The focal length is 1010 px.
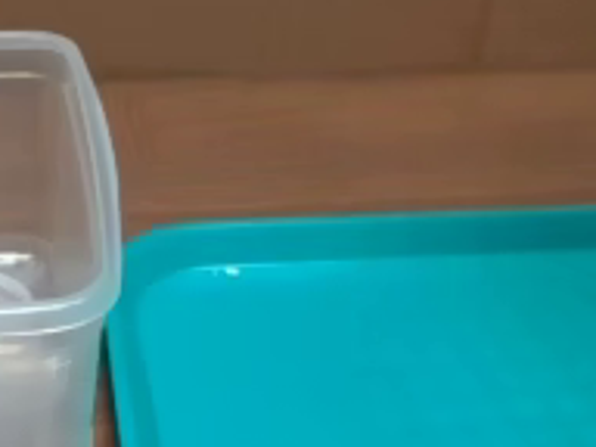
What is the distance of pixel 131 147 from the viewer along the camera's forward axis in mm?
543

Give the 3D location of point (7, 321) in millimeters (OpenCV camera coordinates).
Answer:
(-68, 23, 230)

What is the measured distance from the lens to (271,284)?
17.26 inches

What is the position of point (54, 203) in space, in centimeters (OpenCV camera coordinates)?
(-9.6, -0.8, 38.8)

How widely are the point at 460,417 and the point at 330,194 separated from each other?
0.171 metres

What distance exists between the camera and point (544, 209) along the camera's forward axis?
1.601ft

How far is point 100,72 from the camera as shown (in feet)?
2.014

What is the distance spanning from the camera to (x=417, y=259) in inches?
18.46

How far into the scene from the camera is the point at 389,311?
1.413 ft

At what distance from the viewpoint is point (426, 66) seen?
66.6cm

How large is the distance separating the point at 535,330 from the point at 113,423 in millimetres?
182

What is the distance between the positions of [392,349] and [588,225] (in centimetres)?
13.7

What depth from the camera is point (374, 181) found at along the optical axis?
536 millimetres

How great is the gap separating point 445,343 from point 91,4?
308mm

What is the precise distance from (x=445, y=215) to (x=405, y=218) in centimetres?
2.0

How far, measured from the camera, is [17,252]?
0.417m

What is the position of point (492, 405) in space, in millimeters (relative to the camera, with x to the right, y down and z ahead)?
(70, 68, 388)
